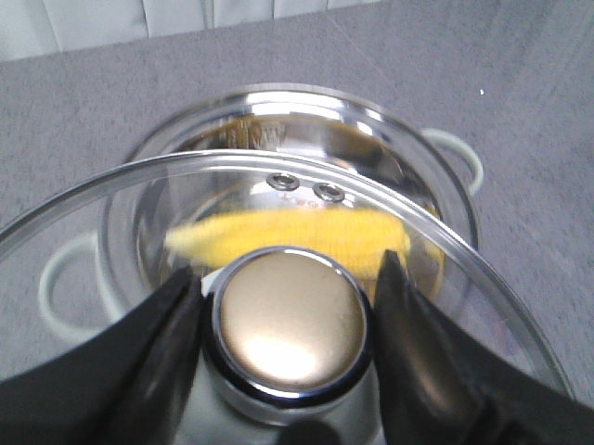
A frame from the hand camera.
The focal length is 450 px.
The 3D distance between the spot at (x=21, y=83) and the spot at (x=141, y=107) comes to 6.0 inches.
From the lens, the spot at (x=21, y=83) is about 22.1 inches away.
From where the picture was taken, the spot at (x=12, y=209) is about 17.3 inches away.
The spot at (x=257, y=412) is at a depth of 3.9 inches.
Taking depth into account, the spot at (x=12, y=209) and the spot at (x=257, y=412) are 17.0 inches apart.
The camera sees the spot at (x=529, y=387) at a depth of 2.7 inches.
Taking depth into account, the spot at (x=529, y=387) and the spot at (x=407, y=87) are 23.1 inches apart.
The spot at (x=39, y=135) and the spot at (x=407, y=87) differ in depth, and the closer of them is the spot at (x=39, y=135).
